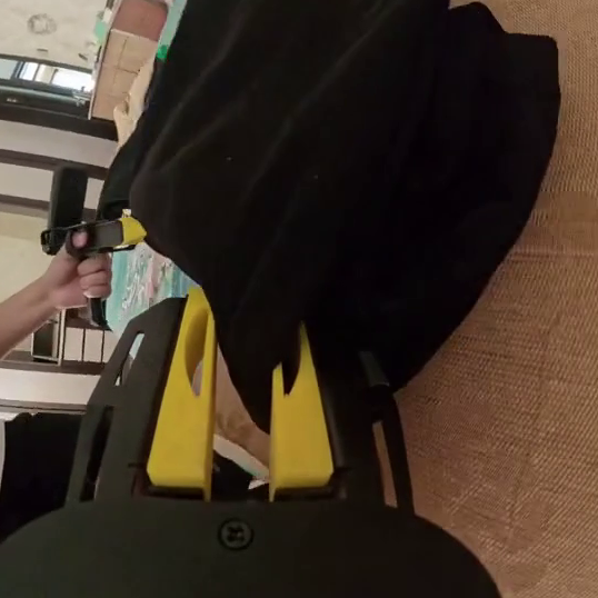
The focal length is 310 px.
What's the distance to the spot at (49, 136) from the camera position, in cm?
204.6
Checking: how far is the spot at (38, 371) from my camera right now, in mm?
2207
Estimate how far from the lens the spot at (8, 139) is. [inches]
70.6
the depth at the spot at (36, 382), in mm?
2191
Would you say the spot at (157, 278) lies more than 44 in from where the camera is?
no
